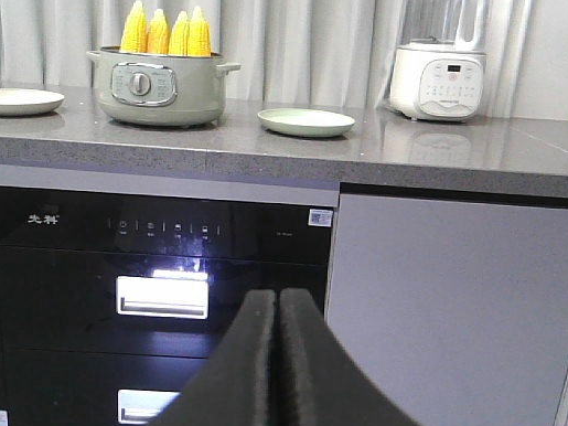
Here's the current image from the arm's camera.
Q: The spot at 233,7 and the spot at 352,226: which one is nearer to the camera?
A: the spot at 352,226
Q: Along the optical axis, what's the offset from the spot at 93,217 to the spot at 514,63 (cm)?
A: 51 cm
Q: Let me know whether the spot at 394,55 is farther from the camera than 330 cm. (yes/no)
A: no
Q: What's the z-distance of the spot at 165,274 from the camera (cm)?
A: 98 cm
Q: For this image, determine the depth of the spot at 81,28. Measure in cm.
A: 144 cm
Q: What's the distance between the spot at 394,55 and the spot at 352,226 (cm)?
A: 69 cm
